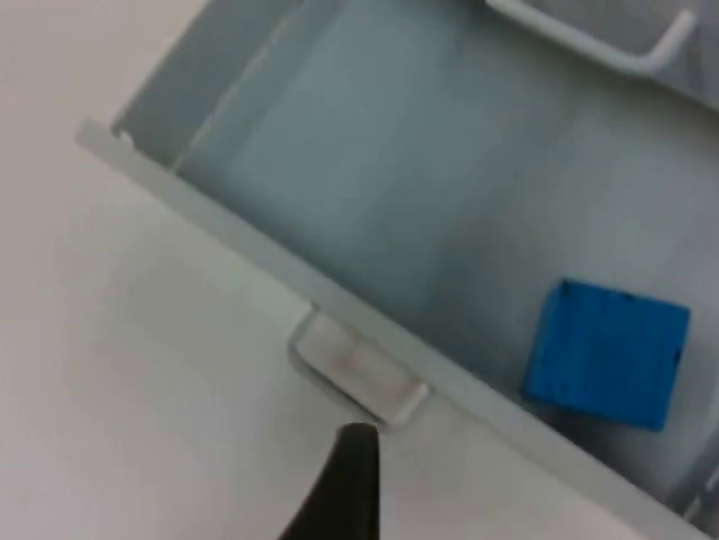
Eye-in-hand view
Prompt: Tell me by how much point <282, 187> is farther from the camera than the blue block at <606, 356>. In cm, please. Tell me briefly.
Response: Close to 7.5 cm.

Prompt: Measure point <549, 224> to the blue block at <606, 356>, straight line. In cm, please. Tell me briefly.
Response: Straight line: 8.4 cm.

Prompt: What distance is there between point <513, 408> and point <282, 187> in cm? Answer in a sentence.
Response: That's roughly 17.8 cm.

Prompt: Tell me by how much point <549, 224> is farther from the camera than point <513, 408>. In cm, please. Answer in a sentence.
Response: It's 10.0 cm deeper.

Prompt: What's the z-distance of point <452, 498> from the camera in cm? Tell me briefly.
Response: Around 31.0 cm.

Prompt: What distance separates point <646, 403> from the camera in cm? Tell me briefly.
Response: About 27.7 cm.

Prompt: Along the viewing direction, how far away is point <47, 429> in cm? Answer in a sentence.
Response: Point <47, 429> sits about 33.4 cm away.

